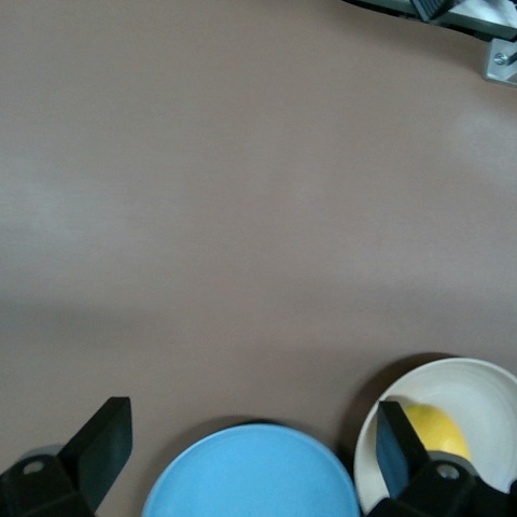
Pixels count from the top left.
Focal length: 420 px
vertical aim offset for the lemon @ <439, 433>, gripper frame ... down 11.3 cm
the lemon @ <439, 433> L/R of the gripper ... right
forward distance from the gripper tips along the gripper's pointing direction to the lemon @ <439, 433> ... 20.9 cm
